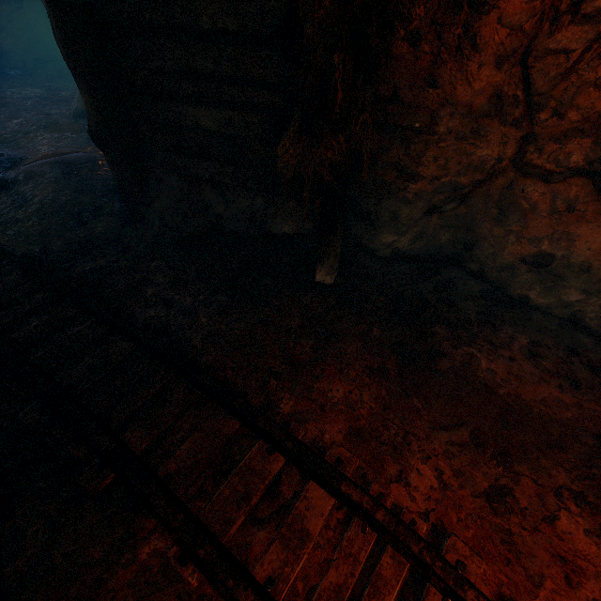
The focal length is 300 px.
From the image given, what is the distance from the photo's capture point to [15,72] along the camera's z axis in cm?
1263

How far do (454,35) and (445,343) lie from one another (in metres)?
2.56

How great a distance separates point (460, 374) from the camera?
9.14 feet

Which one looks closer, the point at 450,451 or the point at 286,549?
the point at 286,549

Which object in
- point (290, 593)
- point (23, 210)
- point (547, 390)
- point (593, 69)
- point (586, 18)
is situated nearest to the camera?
point (290, 593)

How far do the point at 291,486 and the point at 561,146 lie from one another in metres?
3.52

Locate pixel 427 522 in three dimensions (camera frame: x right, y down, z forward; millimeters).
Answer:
(825, 1439, 1947)

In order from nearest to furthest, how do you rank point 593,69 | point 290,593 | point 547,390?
point 290,593
point 593,69
point 547,390

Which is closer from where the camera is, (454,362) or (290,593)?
(290,593)

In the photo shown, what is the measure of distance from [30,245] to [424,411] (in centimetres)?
475

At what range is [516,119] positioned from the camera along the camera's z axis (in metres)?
2.57

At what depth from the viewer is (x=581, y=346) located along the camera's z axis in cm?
301

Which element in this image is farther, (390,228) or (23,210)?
(23,210)

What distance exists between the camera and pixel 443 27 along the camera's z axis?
2.24 metres

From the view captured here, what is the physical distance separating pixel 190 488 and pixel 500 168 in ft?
12.5

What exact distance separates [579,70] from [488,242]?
1.55 meters

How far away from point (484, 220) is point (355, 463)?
2.84 meters

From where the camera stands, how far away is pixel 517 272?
11.0 feet

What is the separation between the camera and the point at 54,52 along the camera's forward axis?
14.1 metres

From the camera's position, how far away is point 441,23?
87.8 inches

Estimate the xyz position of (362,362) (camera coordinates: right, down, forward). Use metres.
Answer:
(0.56, 0.55, 2.70)

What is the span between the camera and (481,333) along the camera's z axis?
3115mm

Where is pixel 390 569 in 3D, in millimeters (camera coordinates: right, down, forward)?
(494, 1481, 1654)
